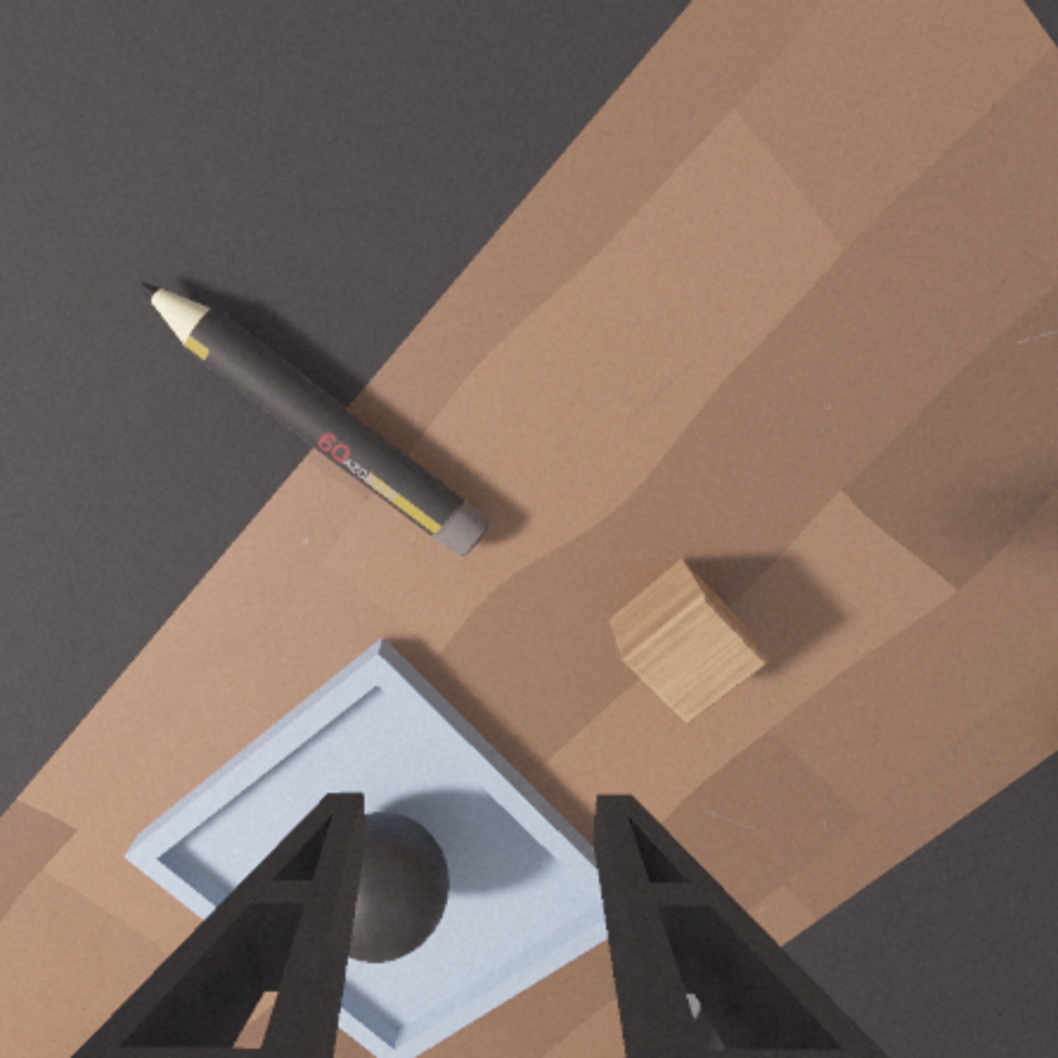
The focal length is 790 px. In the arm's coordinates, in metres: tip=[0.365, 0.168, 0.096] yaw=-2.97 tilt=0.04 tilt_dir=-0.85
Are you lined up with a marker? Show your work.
Marker: at (320, 420)
Going straight down, the gripper lands at: (486, 544)
Gap right in the picture ≈ -0.041 m
Gap up in the picture ≈ 0.035 m
Picture right, in the arm's axes = (cos(yaw), sin(yaw)) = (cos(-2.97), sin(-2.97)) = (-0.985, -0.171)
Picture up, in the arm's axes = (-sin(yaw), cos(yaw)) = (0.171, -0.985)
Move = gap right × picture right + gap up × picture up = -0.041 × (-0.985, -0.171) + 0.035 × (0.171, -0.985) = (0.046, -0.027) m
Goal = tip + move = (0.365, 0.168) + (0.046, -0.027) = (0.411, 0.141) m
Distance to move = √(0.046² + (-0.027)²) = 0.053 m
Lined up (within 0.02 m)? 0.053 ≥ 0.02, so no
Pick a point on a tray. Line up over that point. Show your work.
Tray: at (424, 777)
Going straight down, the gripper lands at: (486, 544)
Gap right in the picture ≈ -0.018 m
Gap up in the picture ≈ -0.073 m
Picture right, in the arm's axes = (cos(yaw), sin(yaw)) = (cos(-2.97), sin(-2.97)) = (-0.985, -0.171)
Picture up, in the arm's axes = (-sin(yaw), cos(yaw)) = (0.171, -0.985)
Move = gap right × picture right + gap up × picture up = -0.018 × (-0.985, -0.171) + (-0.073) × (0.171, -0.985) = (0.005, 0.075) m
Goal = tip + move = (0.365, 0.168) + (0.005, 0.075) = (0.370, 0.243) m
Distance to move = √(0.005² + 0.075²) = 0.075 m
Lined up to begin with (within 0.02 m)? 0.075 ≥ 0.02, so no
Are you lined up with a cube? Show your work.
Cube: at (685, 642)
Going straight down, the gripper lands at: (486, 544)
Gap right in the picture ≈ 0.048 m
Gap up in the picture ≈ -0.015 m
Picture right, in the arm's axes = (cos(yaw), sin(yaw)) = (cos(-2.97), sin(-2.97)) = (-0.985, -0.171)
Picture up, in the arm's axes = (-sin(yaw), cos(yaw)) = (0.171, -0.985)
Move = gap right × picture right + gap up × picture up = 0.048 × (-0.985, -0.171) + (-0.015) × (0.171, -0.985) = (-0.050, 0.007) m
Goal = tip + move = (0.365, 0.168) + (-0.050, 0.007) = (0.315, 0.175) m
Distance to move = √((-0.050)² + 0.007²) = 0.050 m
Lined up (within 0.02 m)? 0.050 ≥ 0.02, so no
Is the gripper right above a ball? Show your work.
Ball: at (398, 888)
Going straight down, the gripper lands at: (486, 544)
Gap right in the picture ≈ -0.023 m
Gap up in the picture ≈ -0.083 m
Picture right, in the arm's axes = (cos(yaw), sin(yaw)) = (cos(-2.97), sin(-2.97)) = (-0.985, -0.171)
Picture up, in the arm's axes = (-sin(yaw), cos(yaw)) = (0.171, -0.985)
Move = gap right × picture right + gap up × picture up = -0.023 × (-0.985, -0.171) + (-0.083) × (0.171, -0.985) = (0.008, 0.086) m
Goal = tip + move = (0.365, 0.168) + (0.008, 0.086) = (0.373, 0.254) m
Distance to move = √(0.008² + 0.086²) = 0.086 m
Lined up (within 0.02 m)? 0.086 ≥ 0.02, so no
